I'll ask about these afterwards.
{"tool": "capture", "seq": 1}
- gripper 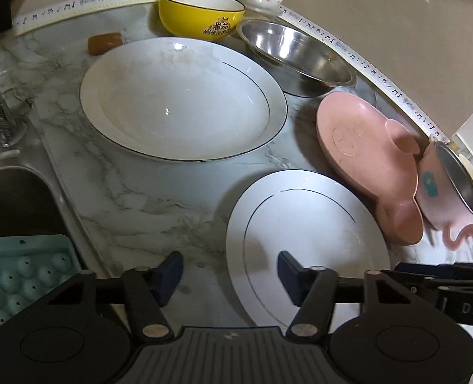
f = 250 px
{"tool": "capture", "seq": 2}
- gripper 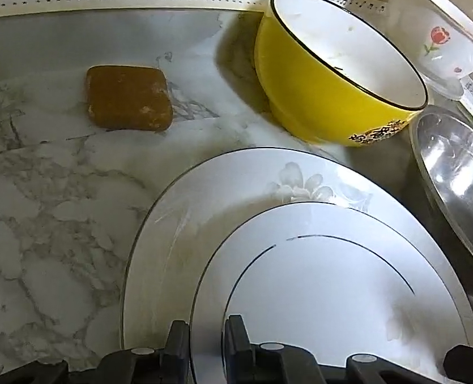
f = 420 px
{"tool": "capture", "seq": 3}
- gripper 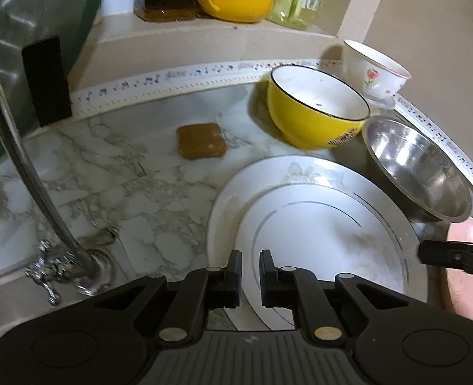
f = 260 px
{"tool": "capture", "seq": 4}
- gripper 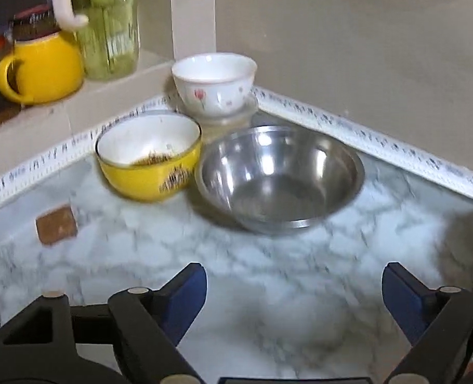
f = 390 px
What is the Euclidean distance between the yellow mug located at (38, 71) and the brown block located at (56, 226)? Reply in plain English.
The distance is about 179 millimetres.
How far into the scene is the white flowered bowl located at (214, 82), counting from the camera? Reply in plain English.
About 449 millimetres from the camera.
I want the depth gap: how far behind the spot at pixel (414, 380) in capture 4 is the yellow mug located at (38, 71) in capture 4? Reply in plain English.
Approximately 345 millimetres.
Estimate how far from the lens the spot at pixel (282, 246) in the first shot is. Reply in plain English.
Roughly 189 millimetres.
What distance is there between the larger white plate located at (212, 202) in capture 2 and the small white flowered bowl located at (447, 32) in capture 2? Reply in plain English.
Roughly 238 millimetres in a straight line.
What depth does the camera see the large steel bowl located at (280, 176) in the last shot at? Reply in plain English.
The camera is 488 millimetres from the large steel bowl located at (280, 176) in the last shot.
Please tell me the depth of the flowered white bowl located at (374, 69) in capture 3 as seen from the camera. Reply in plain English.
285 millimetres, roughly.
